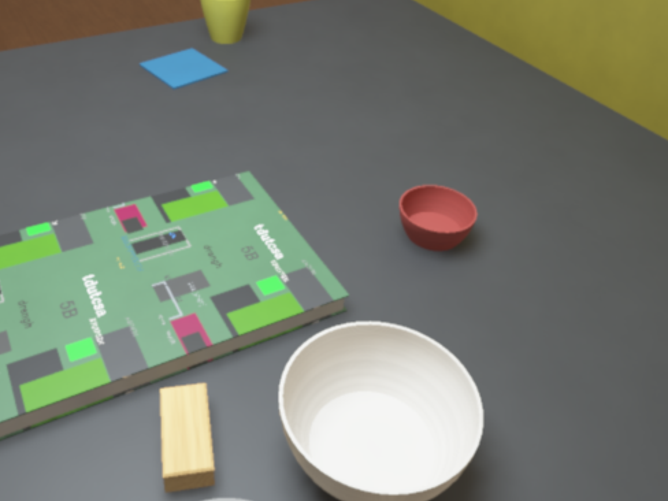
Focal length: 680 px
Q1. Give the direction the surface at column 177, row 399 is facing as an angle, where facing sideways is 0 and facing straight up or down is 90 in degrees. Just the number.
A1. 90

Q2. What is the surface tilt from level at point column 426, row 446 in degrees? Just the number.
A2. 1

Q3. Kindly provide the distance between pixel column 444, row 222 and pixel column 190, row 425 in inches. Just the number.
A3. 9.2

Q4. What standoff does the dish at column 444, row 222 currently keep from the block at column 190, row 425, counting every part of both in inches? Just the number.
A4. 6.9

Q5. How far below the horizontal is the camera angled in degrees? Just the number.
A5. 41

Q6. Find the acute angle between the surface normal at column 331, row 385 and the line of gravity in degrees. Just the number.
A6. 56

